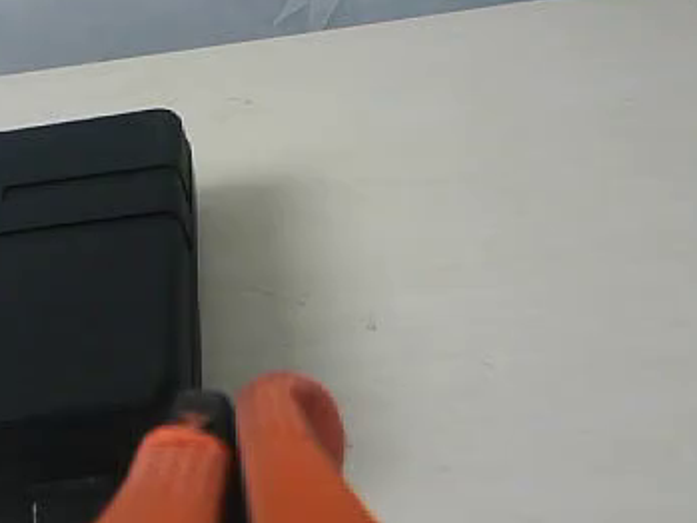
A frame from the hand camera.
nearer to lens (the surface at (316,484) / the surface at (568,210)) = surface at (316,484)
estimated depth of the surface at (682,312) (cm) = 41.3
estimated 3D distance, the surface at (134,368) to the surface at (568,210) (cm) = 23.9
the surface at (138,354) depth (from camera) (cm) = 33.2
